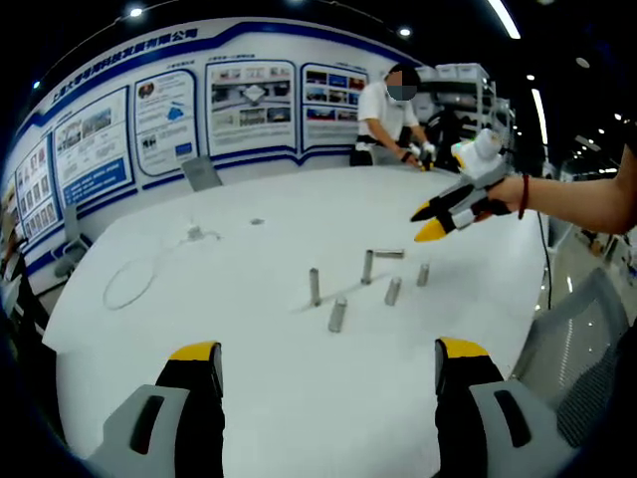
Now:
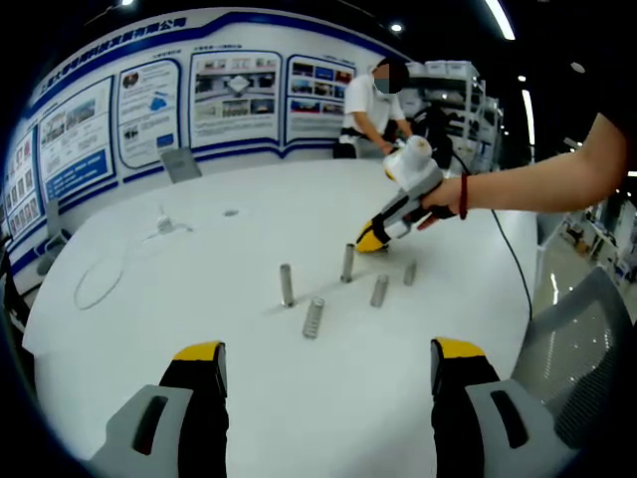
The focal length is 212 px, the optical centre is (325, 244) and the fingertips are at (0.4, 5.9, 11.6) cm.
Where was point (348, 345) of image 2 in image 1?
[368, 339]
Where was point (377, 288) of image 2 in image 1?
[391, 289]
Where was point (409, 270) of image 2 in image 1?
[422, 273]
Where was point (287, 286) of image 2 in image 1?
[315, 287]
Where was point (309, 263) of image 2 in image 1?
[332, 266]
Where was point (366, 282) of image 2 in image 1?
[384, 283]
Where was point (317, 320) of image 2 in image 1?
[341, 319]
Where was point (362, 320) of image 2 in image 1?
[382, 318]
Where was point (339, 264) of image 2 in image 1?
[360, 268]
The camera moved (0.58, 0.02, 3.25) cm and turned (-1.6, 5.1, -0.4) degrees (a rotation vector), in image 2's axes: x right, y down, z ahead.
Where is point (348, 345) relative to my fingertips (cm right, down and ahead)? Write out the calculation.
In image 1: (368, 339)
Lens distortion: small
Without the rotation = (368, 339) rotated by (1.6, -5.1, 0.4) degrees = (348, 331)
Shift in y = 331 − 345 = -14 px
Pixels from centre = 331 − 244 = 87 px
Depth = (focal length × move down − pixels from centre × move ahead) / shift = (212 × 0.02 − 87 × 3.25) / (-14) = (4.24 − 282.75) / (-14) = -278.51 / (-14) = 19.9 cm
Right of the camera ≈ 2.4 cm
Down from the camera ≈ 10.3 cm
From the fingertips = (right, down, depth) − fingertips = (2.4, 10.3, 19.9) − (0.4, 5.9, 11.6) = (2.0, 4.4, 8.3) cm
Between the fingers? no
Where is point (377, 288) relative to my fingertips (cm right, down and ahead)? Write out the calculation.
In image 1: (391, 289)
Lens distortion: small
Without the rotation = (391, 289) rotated by (1.6, -5.1, 0.4) degrees = (370, 282)
Shift in x = 370 − 377 = -7 px, too small to triangulate
Depth ≈ 27.3 cm
Right of the camera ≈ 7.0 cm
Down from the camera ≈ 5.9 cm
From the fingertips = (right, down, depth) − fingertips = (7.0, 5.9, 27.3) − (0.4, 5.9, 11.6) = (6.6, 0.0, 15.7) cm
Between the fingers? no
